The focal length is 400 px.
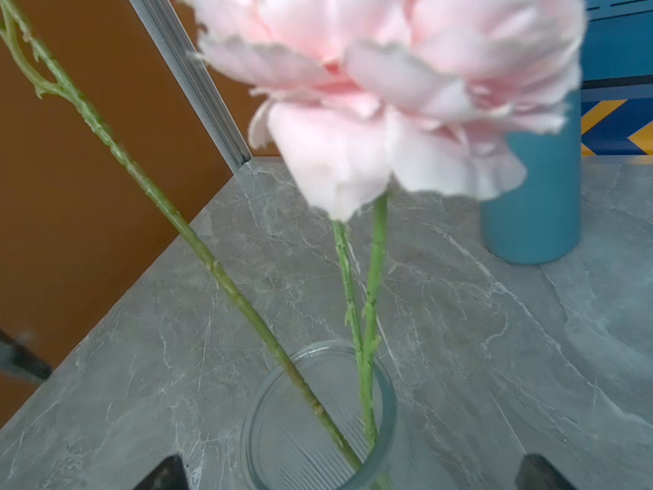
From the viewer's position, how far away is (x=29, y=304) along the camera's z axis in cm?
63.5

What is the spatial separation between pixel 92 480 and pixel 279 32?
1.704 ft

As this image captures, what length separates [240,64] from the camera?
70 mm

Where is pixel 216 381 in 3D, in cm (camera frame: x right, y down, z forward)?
(-12.4, 14.7, 46.7)

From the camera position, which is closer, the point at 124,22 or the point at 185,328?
the point at 185,328

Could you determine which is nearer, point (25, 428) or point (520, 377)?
point (520, 377)

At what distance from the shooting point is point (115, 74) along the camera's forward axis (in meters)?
0.69

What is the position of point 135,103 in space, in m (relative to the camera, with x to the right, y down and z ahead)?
(-0.331, -0.232, 0.723)

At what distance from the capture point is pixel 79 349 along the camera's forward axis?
61.0 centimetres

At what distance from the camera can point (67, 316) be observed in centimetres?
67.7

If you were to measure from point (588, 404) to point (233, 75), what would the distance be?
0.35 m

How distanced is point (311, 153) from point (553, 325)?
0.36 meters

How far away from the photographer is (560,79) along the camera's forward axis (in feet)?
0.23

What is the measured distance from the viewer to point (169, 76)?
765 millimetres

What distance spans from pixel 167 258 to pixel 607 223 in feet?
2.08

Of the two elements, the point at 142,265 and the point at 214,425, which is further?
the point at 142,265

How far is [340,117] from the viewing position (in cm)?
7.3
